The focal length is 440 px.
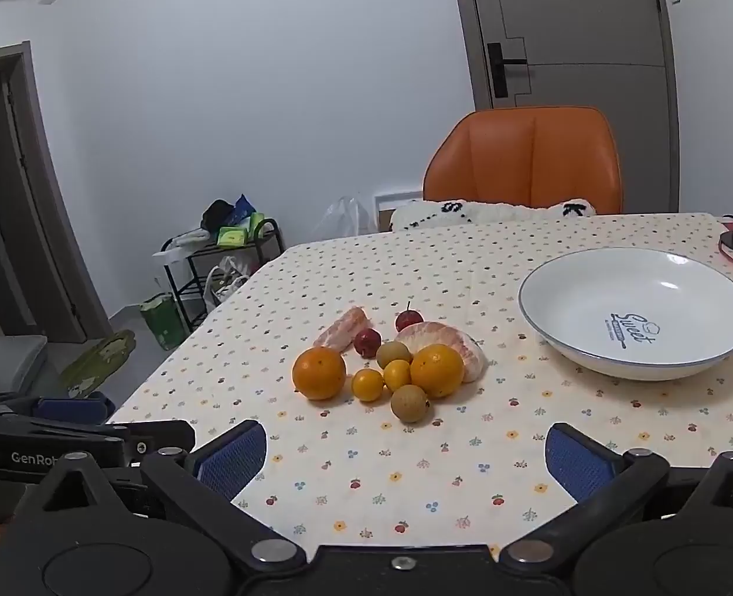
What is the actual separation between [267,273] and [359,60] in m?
1.43

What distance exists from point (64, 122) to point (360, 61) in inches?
77.48

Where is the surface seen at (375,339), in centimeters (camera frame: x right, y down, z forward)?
(0.8, 3.6, 38.1)

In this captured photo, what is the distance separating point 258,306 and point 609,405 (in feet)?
1.38

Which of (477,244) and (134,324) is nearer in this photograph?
(477,244)

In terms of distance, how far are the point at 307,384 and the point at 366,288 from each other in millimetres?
214

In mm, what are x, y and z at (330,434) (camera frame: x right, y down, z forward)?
(-27, 98, 306)

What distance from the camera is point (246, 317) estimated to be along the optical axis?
0.53 metres

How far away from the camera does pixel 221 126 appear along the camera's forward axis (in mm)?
1962

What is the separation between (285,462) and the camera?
288 mm

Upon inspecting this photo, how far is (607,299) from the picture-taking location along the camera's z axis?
0.37 metres

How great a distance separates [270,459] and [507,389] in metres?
0.18

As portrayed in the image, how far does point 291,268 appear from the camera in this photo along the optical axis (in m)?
0.65

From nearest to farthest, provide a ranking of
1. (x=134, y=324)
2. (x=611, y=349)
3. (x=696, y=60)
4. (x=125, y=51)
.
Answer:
(x=611, y=349), (x=696, y=60), (x=125, y=51), (x=134, y=324)

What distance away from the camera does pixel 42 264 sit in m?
2.38

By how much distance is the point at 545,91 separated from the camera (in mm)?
1537

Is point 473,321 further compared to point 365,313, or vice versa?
point 365,313

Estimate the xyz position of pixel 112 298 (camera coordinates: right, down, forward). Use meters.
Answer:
(-1.720, -0.017, 2.601)

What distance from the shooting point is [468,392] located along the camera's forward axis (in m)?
0.31

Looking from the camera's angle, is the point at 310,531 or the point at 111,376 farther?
the point at 111,376

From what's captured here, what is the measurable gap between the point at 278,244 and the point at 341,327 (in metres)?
1.81

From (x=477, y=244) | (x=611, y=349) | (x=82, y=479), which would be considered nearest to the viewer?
(x=82, y=479)

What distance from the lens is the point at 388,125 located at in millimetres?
1790
